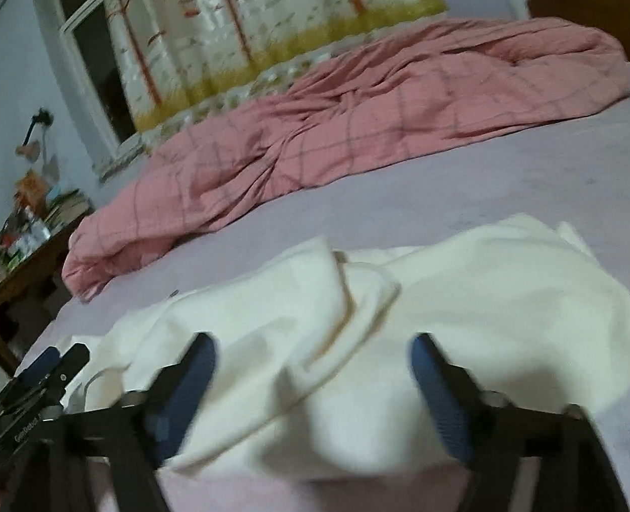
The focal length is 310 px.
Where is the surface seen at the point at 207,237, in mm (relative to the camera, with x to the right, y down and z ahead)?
(-226, -39, 622)

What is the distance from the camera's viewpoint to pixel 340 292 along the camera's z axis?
0.643ft

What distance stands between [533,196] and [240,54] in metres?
1.16

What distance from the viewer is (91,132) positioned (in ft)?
4.08

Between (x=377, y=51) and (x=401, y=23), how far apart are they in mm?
424

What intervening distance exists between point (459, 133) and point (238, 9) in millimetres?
986

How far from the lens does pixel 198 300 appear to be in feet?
0.75

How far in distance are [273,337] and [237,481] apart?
0.10 meters

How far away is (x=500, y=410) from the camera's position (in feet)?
0.20

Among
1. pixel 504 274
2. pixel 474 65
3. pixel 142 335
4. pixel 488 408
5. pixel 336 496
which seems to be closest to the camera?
pixel 488 408

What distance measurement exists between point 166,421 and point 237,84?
1.26m

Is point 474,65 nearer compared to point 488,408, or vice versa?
point 488,408

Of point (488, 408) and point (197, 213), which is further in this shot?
point (197, 213)

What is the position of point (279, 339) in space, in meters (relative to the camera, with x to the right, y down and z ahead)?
(-0.022, 0.051, 0.184)

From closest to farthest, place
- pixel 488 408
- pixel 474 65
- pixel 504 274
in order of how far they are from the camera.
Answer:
pixel 488 408
pixel 504 274
pixel 474 65

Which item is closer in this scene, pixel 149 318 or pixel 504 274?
pixel 504 274

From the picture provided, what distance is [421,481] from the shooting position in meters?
0.12

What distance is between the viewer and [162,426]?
0.06m

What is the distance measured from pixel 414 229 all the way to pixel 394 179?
0.16m

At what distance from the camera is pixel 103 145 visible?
4.312ft

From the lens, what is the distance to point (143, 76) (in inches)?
37.34

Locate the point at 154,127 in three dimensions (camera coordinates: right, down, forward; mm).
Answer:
(-656, -525, 1065)

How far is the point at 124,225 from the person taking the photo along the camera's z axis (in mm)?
592
